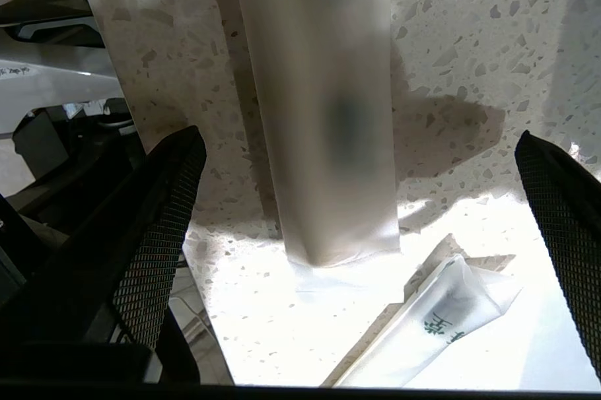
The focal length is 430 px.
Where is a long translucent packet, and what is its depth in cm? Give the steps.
Position in the image: (319, 90)
Opposite edges: (261, 117), (391, 110)
Size in pixels = sqrt((391 - 261)**2 + (117 - 110)**2) = 130 px
Actual size ~ 3.8 cm
Depth = focal length * actual size / size in pixels = 430 * 3.8 / 130 = 12.6 cm
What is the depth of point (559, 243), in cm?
10.2
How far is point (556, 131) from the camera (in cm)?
13.6
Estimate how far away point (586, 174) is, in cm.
10.1
